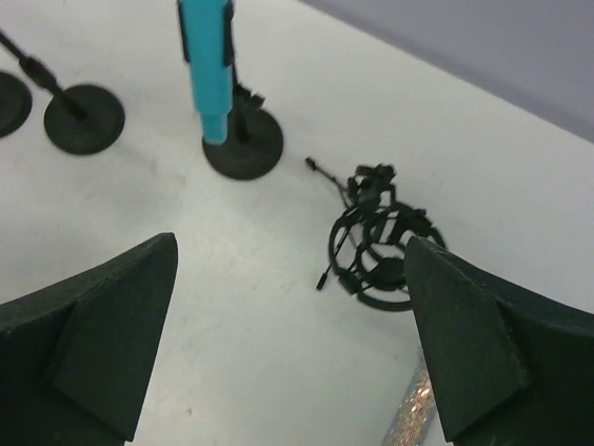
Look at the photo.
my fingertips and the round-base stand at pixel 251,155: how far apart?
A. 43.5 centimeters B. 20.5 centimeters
A
